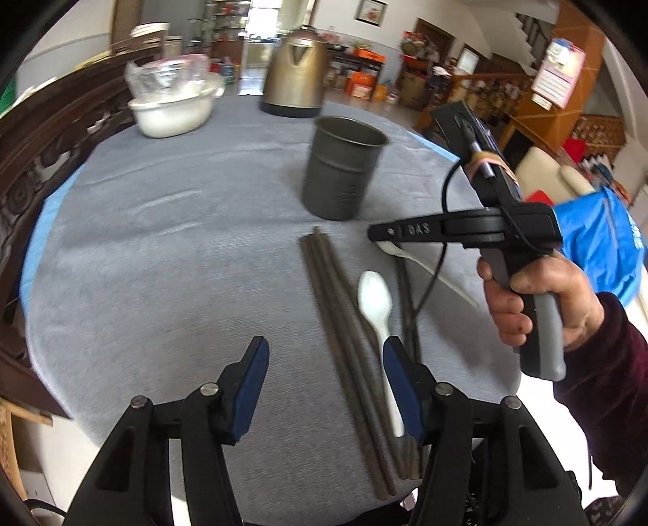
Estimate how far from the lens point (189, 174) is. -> about 30.6 centimeters
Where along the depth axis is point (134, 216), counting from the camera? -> about 24.1 centimeters
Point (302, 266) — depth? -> about 25.2 centimeters
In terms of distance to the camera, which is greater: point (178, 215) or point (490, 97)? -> point (490, 97)
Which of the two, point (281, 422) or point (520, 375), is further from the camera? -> point (520, 375)
